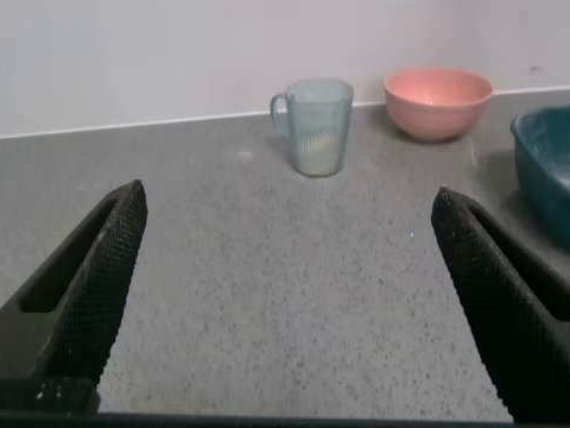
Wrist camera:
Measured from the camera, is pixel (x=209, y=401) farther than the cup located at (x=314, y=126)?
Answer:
Nope.
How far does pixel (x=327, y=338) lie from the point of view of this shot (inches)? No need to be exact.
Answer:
Roughly 13 in.
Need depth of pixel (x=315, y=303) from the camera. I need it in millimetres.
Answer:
Roughly 361 mm.
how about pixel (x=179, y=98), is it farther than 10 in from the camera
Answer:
Yep.
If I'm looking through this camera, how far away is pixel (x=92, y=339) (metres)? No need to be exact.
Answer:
Roughly 0.08 m.
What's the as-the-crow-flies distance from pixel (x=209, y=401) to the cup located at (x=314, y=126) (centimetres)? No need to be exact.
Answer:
Roughly 32 cm.
